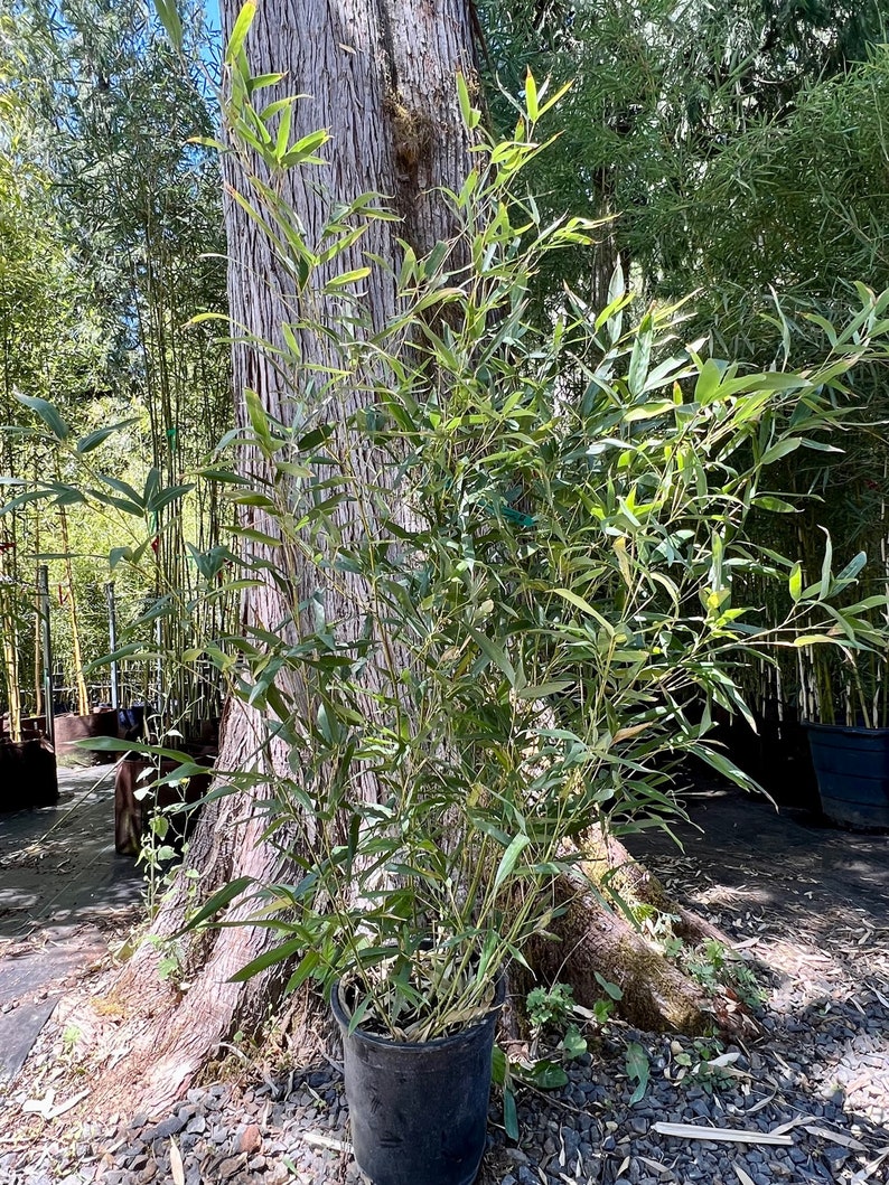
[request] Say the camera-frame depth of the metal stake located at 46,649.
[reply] 433.6 centimetres
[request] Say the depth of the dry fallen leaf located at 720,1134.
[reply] 163.2 centimetres
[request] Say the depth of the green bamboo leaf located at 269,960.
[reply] 129.5 centimetres
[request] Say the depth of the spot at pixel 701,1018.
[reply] 188.6 centimetres
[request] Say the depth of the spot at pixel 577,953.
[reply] 198.4 centimetres
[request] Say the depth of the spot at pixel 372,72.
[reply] 192.7 centimetres
